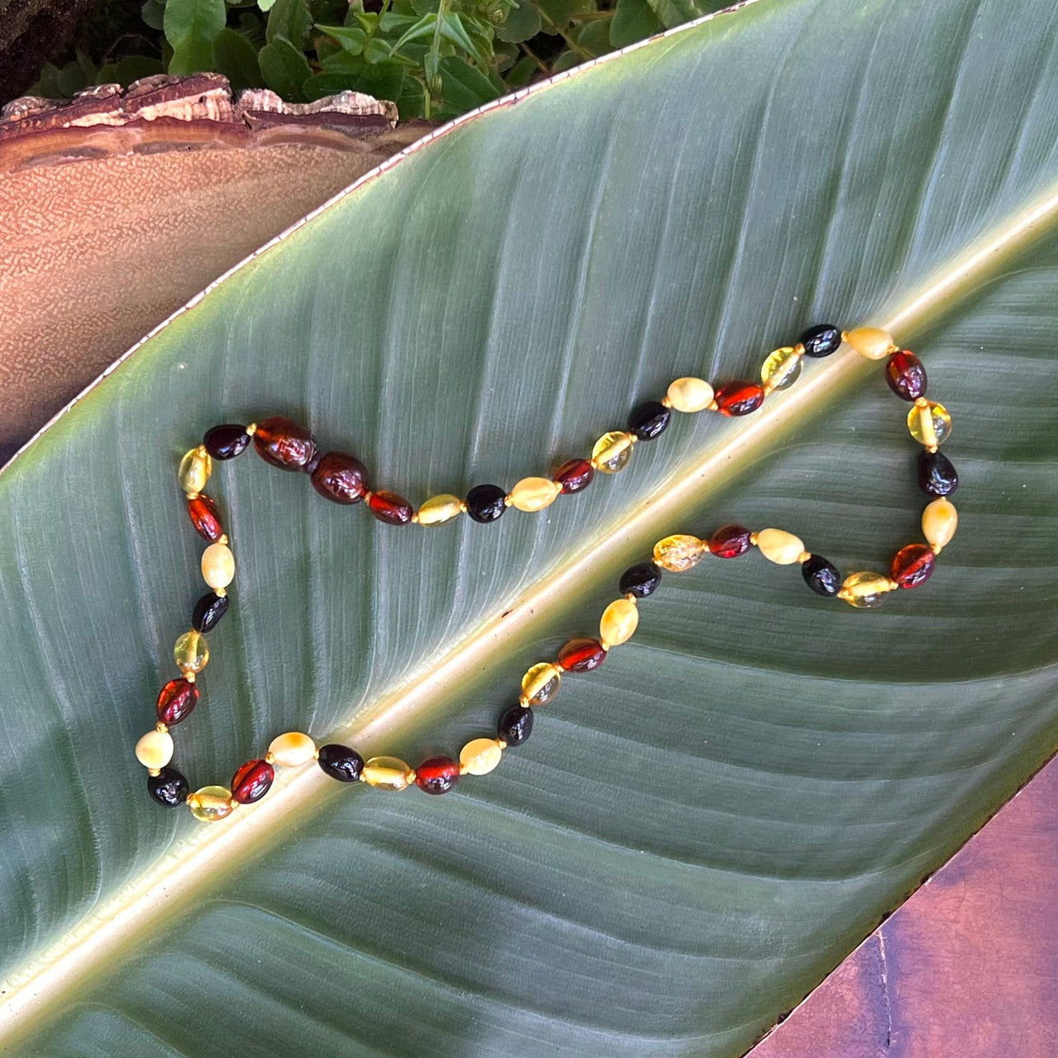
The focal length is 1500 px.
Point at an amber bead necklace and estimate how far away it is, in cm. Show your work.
Position in the image: (529, 495)
Endpoints: (161, 692), (948, 426)
Size in the image = sqrt((948 - 161)**2 + (692 - 426)**2) = 831 px
True size ~ 12.7 cm
Depth = focal length * true size / size in the image = 1500 * 12.7 / 831 = 22.9 cm
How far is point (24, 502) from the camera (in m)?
0.22
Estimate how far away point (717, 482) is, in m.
0.24
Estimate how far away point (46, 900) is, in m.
0.23
